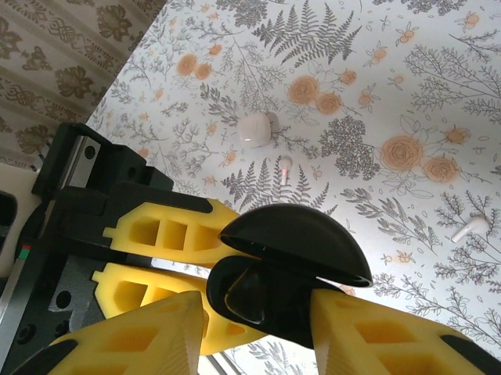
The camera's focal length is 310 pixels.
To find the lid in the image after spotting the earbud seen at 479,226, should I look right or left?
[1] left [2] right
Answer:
1
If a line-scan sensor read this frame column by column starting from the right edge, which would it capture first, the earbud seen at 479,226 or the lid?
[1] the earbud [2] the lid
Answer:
1
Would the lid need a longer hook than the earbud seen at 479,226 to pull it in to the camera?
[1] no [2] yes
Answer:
1
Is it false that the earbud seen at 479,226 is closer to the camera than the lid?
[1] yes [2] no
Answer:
1
